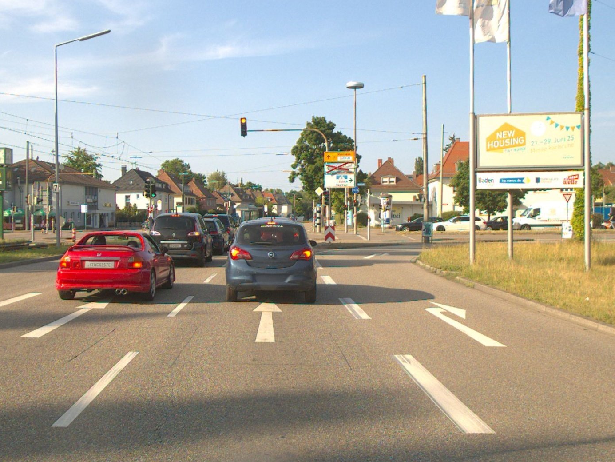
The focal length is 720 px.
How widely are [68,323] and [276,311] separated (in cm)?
344

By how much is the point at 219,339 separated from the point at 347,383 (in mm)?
2719

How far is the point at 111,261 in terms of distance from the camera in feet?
40.7

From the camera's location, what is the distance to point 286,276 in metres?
12.9

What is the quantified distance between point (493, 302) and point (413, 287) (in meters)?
2.90

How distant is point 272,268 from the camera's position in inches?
505

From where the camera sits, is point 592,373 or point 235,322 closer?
point 592,373

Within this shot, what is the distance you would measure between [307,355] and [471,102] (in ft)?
49.0

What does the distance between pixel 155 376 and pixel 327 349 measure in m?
2.42

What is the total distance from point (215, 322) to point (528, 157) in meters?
13.8

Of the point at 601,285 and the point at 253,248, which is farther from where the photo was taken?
the point at 601,285

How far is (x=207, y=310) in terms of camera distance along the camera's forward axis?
468 inches

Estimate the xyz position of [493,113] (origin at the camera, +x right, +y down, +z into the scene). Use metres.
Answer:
(5.45, -3.30, 21.37)

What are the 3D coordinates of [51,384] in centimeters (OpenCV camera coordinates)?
(-232, 132, 640)

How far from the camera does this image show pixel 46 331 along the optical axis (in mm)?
9300

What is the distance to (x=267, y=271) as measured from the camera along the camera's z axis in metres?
12.8

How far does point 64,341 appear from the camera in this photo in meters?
8.56

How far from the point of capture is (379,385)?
6758 millimetres

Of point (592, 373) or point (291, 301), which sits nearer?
point (592, 373)

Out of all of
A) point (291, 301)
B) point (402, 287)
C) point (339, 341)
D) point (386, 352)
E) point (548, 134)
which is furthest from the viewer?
point (548, 134)

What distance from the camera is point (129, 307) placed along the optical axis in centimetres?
1194

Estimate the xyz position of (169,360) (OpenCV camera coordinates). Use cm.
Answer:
(-149, 133, 770)

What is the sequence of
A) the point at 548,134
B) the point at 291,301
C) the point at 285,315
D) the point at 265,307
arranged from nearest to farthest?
the point at 285,315, the point at 265,307, the point at 291,301, the point at 548,134
